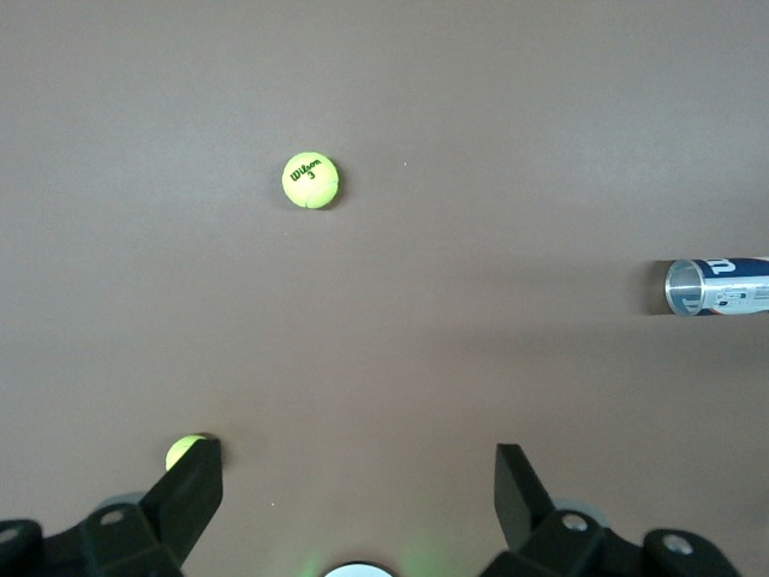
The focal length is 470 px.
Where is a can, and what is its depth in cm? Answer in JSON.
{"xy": [714, 285], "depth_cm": 56.8}
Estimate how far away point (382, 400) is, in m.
0.67
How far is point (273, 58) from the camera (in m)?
0.59
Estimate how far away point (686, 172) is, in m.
0.62
